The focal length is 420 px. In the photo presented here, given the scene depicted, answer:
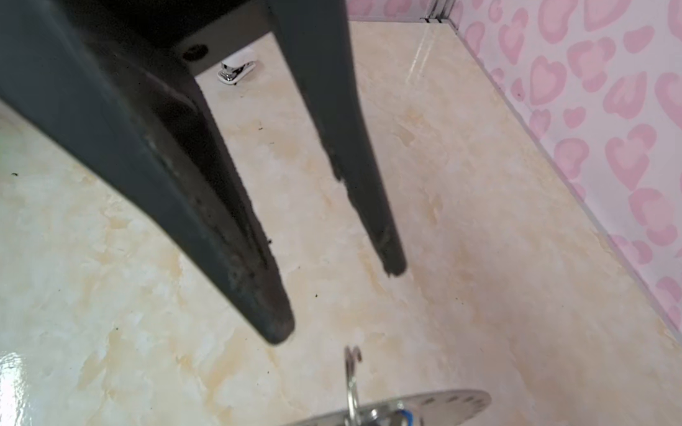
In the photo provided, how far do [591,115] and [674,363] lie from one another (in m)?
0.322

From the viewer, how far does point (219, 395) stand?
356 millimetres

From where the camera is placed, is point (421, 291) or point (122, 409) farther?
point (421, 291)

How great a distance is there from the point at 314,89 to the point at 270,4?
1.4 cm

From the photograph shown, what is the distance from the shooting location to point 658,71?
507mm

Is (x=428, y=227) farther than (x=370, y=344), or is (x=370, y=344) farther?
(x=428, y=227)

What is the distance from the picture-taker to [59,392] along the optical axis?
0.334 m

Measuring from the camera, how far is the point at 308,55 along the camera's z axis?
0.071 meters

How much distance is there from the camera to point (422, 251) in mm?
485

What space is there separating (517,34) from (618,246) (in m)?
0.360

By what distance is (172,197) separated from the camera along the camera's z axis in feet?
0.245

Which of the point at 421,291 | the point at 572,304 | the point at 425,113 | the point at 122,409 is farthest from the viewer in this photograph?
the point at 425,113

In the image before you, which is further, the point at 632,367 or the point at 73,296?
the point at 632,367

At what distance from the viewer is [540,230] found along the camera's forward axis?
0.546 m

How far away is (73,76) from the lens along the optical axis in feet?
0.221

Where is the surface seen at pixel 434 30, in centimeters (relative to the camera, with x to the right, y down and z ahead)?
(17.8, -32.3, 78.0)

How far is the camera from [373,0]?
2.665ft

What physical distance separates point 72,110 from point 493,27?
31.67 inches

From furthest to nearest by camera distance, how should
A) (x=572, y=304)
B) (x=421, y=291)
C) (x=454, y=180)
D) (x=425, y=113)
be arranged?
(x=425, y=113), (x=454, y=180), (x=572, y=304), (x=421, y=291)

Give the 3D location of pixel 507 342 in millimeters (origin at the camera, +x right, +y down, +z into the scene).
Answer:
(178, 129, 442)

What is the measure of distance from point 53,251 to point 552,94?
27.00 inches

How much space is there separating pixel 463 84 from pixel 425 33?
0.137m

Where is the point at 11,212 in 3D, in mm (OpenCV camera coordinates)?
(-312, -1, 407)
